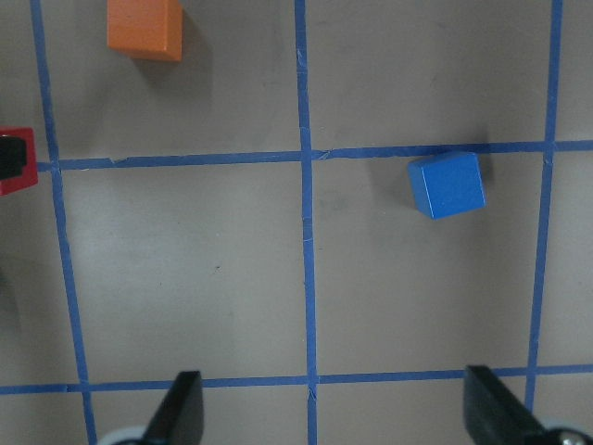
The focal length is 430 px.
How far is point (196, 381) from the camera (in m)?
0.14
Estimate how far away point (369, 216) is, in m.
0.43
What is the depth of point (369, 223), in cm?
43.3
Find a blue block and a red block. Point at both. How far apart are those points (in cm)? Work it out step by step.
Blue block: at (446, 180), depth: about 37.6 cm
Red block: at (28, 180), depth: about 36.2 cm
Difference in the image plane: about 35.6 cm
Depth difference = 37.6 - 36.2 = 1.4 cm
Total distance = sqrt(difference in the image plane^2 + depth difference^2) = sqrt(35.6^2 + 1.4^2) = 35.6 cm
